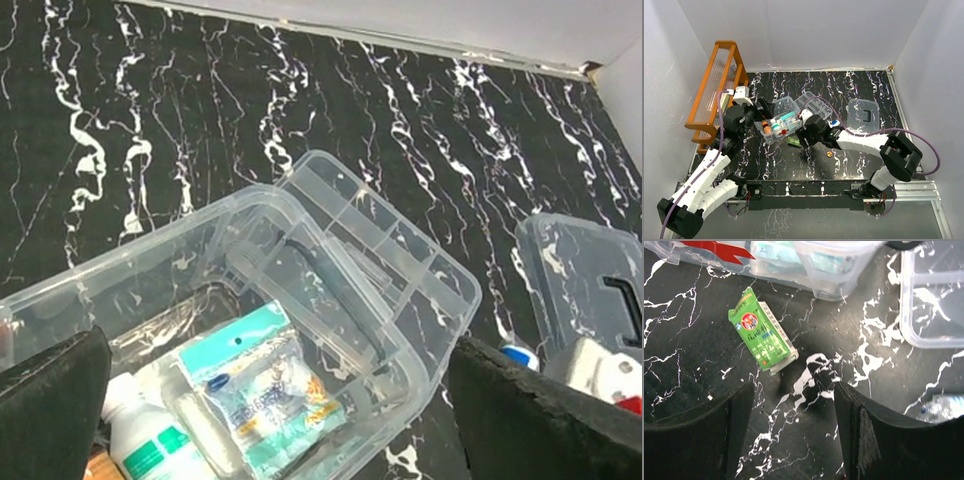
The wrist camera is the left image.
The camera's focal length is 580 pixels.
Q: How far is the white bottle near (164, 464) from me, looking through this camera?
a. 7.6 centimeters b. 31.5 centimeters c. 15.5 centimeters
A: b
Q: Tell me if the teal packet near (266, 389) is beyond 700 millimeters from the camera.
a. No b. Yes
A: a
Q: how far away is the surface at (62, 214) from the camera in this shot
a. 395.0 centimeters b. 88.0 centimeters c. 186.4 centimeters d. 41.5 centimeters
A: d
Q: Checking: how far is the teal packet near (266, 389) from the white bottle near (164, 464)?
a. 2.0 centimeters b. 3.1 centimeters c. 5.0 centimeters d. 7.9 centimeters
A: d
